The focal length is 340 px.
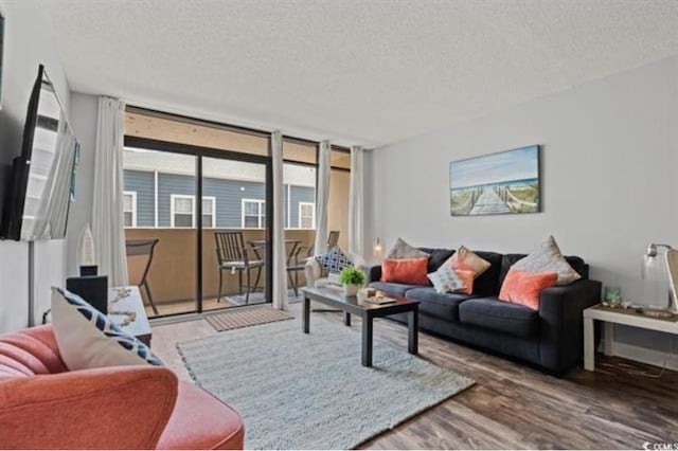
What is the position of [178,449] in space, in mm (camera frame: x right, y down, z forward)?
(-487, 679, 1036)

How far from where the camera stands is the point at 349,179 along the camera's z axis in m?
5.79

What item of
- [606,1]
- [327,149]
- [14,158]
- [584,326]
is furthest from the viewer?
[327,149]

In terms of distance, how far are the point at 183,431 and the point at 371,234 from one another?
484cm

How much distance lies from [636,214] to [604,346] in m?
1.20

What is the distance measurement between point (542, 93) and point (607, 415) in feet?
9.48

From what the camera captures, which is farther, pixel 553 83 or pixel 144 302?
pixel 144 302

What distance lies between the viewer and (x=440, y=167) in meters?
4.64

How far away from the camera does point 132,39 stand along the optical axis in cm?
249

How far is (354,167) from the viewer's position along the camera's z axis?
5.64m

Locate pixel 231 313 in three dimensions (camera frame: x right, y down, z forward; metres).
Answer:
(-1.37, 1.13, 4.35)

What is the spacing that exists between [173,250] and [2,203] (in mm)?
3189

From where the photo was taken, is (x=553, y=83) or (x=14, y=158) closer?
(x=14, y=158)

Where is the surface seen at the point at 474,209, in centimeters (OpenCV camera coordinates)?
(165, -20, 418)

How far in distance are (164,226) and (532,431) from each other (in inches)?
169

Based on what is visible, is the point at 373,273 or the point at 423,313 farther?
the point at 373,273

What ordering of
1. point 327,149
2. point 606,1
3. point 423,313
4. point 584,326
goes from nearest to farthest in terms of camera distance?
point 606,1
point 584,326
point 423,313
point 327,149

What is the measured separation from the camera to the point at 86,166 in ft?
11.6

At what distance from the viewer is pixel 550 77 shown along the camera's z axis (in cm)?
309

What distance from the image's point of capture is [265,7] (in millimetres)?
2127

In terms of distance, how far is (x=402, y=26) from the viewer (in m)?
2.32

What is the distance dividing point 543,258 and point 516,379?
1.15 meters

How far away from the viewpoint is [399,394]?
7.44ft
